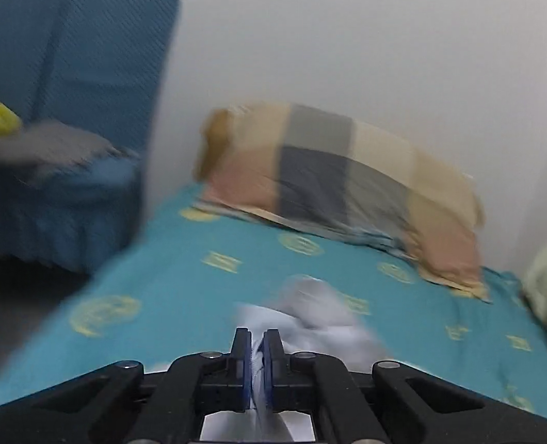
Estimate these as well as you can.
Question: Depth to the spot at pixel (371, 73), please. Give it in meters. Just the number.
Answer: 1.045

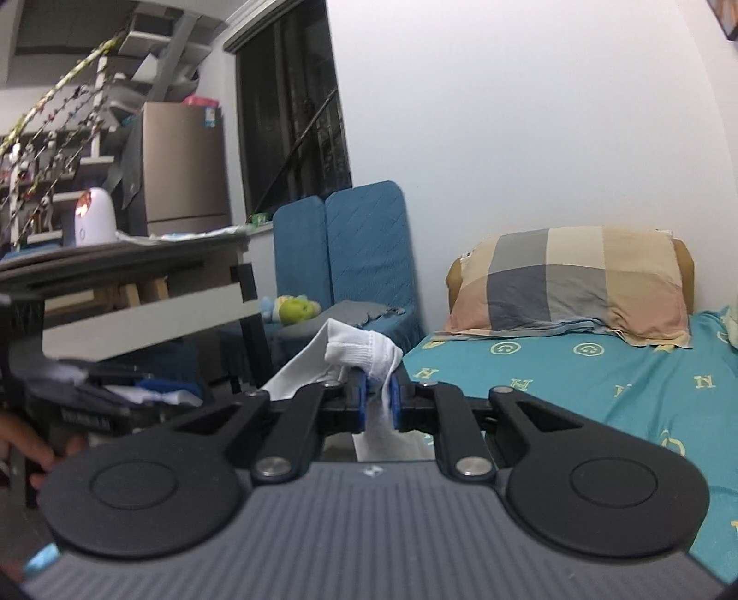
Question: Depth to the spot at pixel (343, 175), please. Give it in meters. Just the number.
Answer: 1.539

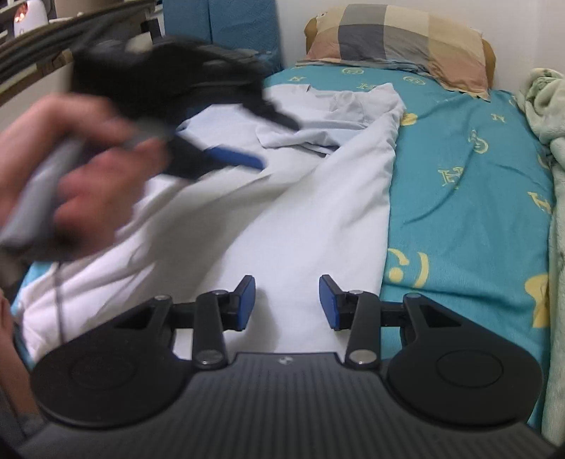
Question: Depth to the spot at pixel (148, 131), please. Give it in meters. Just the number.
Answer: 0.143

